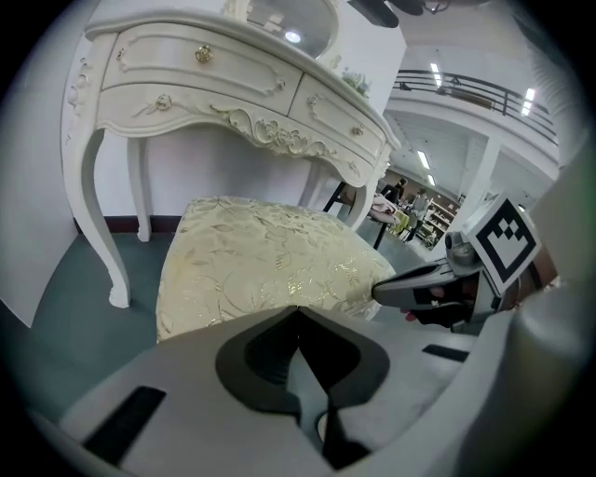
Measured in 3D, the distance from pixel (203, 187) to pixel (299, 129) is 57.2 centimetres.
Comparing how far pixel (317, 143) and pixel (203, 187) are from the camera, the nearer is pixel (317, 143).
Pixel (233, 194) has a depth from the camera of 70.7 centimetres.
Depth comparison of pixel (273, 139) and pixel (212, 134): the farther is pixel (212, 134).
